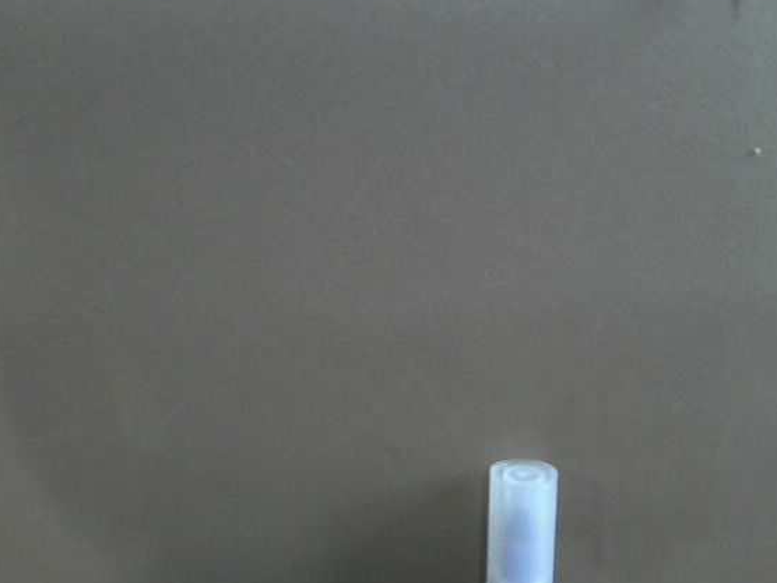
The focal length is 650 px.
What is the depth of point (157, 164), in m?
0.146
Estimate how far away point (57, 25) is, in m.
0.142
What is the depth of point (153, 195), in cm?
14.7
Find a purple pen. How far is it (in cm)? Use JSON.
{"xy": [521, 485], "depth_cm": 14.5}
